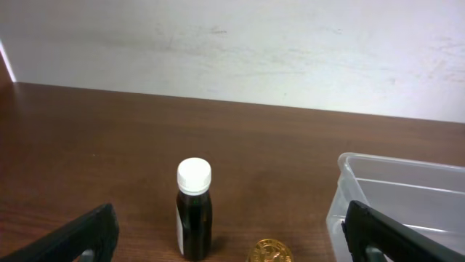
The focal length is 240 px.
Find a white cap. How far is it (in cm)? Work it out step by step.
Location: (194, 175)
Edge pixels: (194, 158), (194, 195)
Size in the image = 195 - 158 = 37 px
Physical size ≈ 3.3 cm
Distance from the camera = focal length · physical size / size in the image = 240 · 3.3 / 37 = 21.4 cm
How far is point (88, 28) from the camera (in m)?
0.539
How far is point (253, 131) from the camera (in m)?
0.502
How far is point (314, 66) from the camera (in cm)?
58.1
